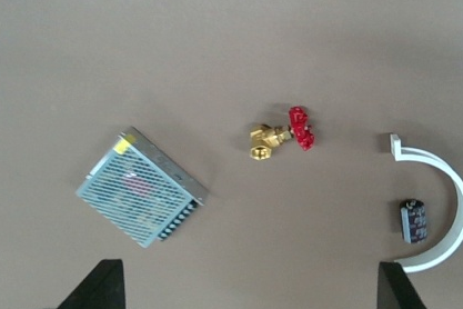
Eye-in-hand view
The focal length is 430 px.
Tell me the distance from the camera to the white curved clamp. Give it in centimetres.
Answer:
54.3 centimeters
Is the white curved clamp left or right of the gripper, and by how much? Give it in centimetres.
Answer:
Right by 21.7 centimeters
